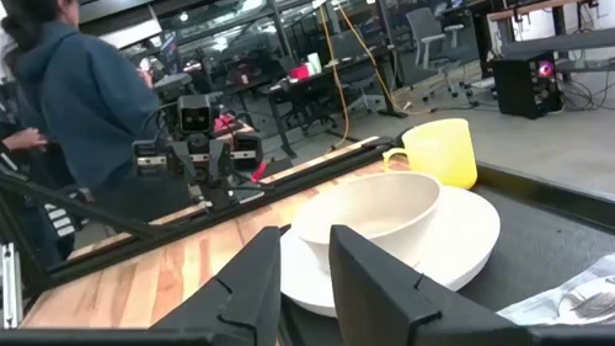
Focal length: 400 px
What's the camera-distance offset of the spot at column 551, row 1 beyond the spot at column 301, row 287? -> 2.341 m.
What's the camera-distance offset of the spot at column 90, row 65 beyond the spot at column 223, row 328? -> 0.942 m.
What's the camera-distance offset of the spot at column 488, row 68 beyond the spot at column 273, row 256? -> 3.940 m.
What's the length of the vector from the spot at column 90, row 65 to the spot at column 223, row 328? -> 1.133 m.
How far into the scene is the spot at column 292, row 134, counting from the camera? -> 4.495 m.
